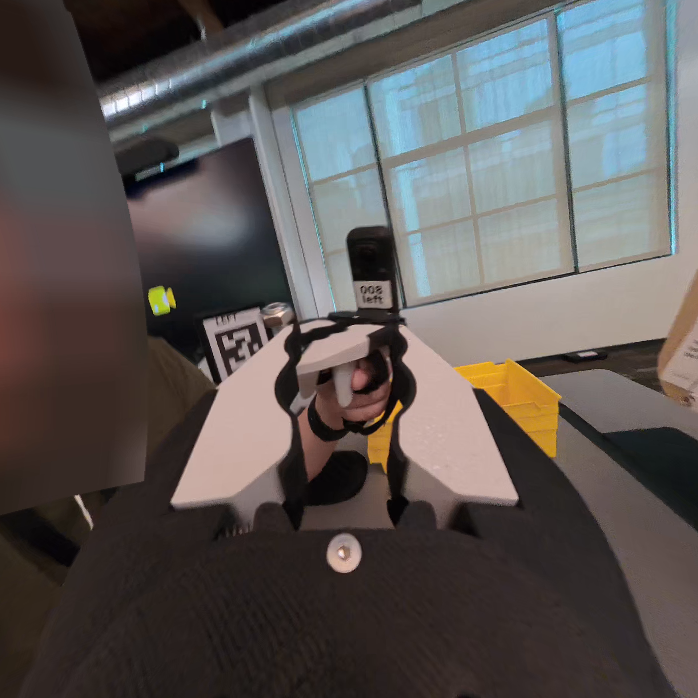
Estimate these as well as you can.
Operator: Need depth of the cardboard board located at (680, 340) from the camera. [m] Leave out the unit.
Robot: 0.31
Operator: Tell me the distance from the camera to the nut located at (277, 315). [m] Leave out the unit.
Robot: 0.16
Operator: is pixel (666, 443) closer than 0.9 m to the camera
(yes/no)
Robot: yes
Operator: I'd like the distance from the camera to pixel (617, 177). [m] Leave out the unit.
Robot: 2.44
